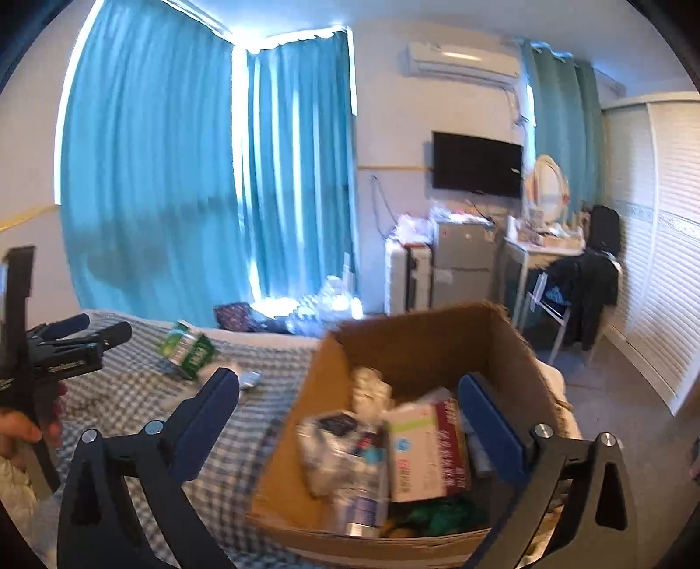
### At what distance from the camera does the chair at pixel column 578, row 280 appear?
Close to 1.0m.

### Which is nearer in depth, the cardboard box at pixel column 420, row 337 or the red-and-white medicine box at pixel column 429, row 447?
The red-and-white medicine box is closest.

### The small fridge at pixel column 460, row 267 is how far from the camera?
Somewhere near 1.6m.

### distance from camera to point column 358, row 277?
It's roughly 2.1m from the lens.

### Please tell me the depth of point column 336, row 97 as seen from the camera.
It's 1.7m away.

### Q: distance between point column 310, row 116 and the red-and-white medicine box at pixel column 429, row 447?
About 2.2m.

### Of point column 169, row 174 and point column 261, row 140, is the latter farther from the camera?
Yes.

